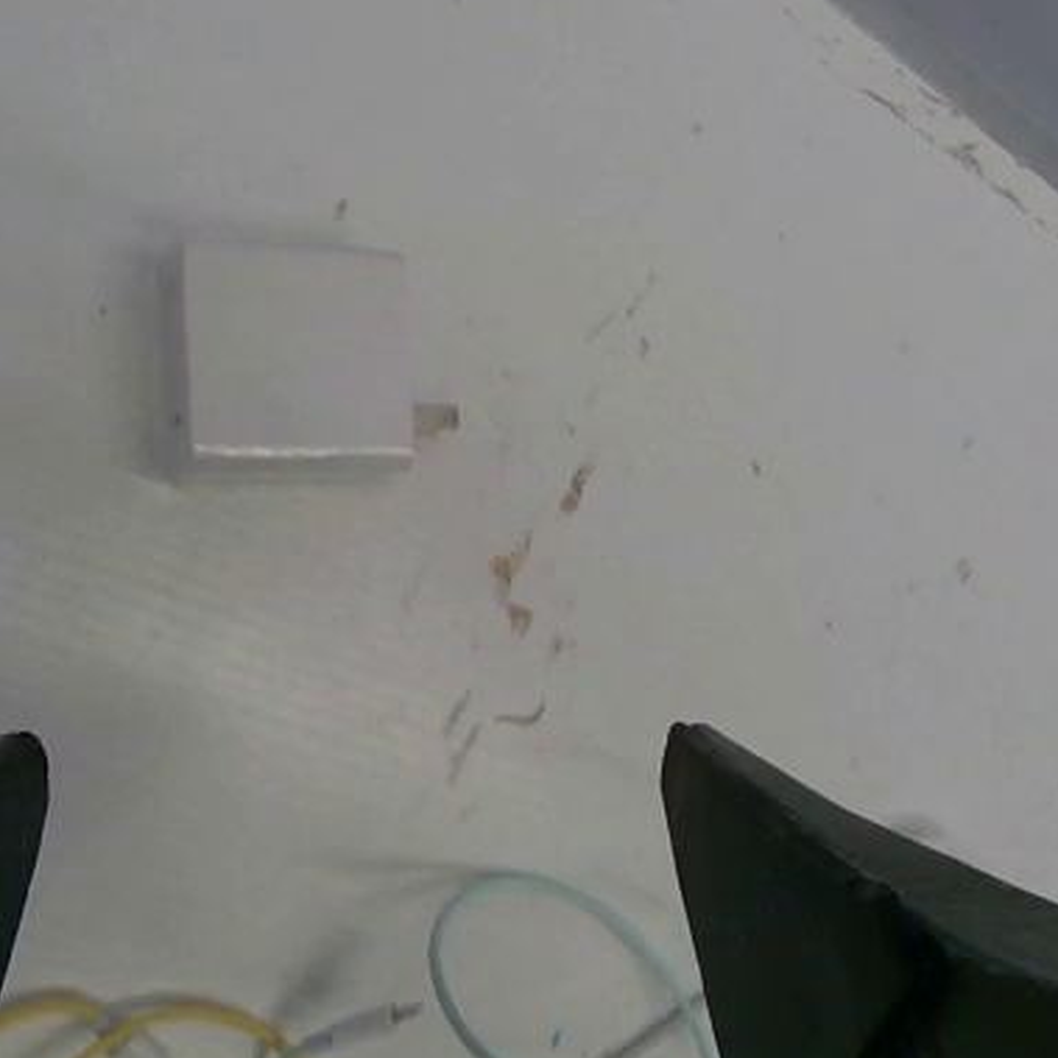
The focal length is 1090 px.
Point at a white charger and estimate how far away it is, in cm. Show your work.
Position in the image: (291, 375)
Edge pixels: (168, 361), (406, 361)
Apparent size = 406 - 168 = 238 px
Physical size: about 5.6 cm
Depth = focal length * physical size / apparent size = 1090 * 5.6 / 238 = 25.6 cm
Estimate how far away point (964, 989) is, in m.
0.071
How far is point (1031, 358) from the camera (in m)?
0.401
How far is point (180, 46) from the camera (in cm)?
27.0
